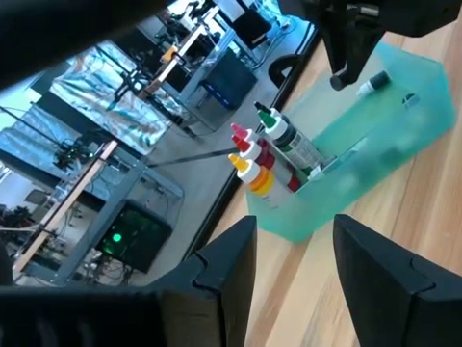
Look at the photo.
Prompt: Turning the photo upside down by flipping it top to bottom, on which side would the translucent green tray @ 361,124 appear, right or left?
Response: right

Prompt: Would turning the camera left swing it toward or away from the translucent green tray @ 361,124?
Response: away from

